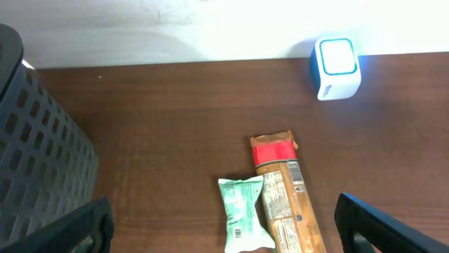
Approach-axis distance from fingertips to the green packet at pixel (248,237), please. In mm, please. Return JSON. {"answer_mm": 191}
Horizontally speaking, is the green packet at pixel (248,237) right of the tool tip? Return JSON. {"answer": true}
